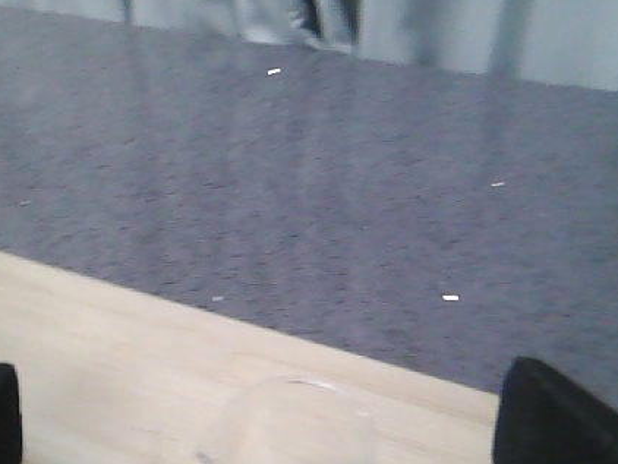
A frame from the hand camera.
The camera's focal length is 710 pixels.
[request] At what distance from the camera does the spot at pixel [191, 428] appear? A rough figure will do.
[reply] Maybe 29 cm.
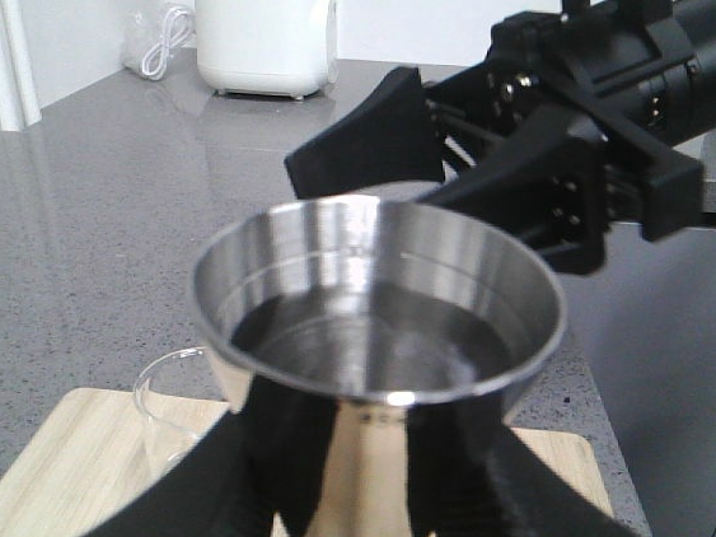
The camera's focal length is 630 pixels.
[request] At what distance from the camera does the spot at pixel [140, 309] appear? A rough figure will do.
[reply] Maybe 43 cm.
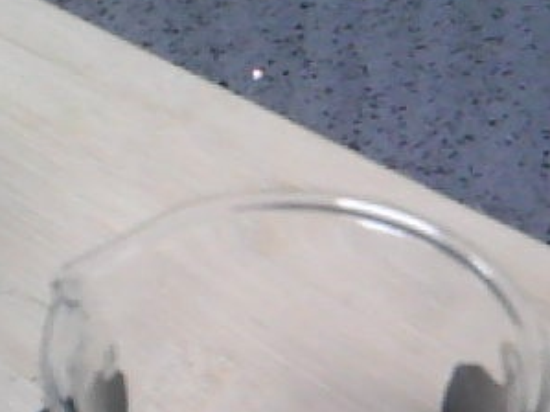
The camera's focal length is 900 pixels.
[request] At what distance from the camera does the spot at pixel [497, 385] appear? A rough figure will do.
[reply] Maybe 11 cm.
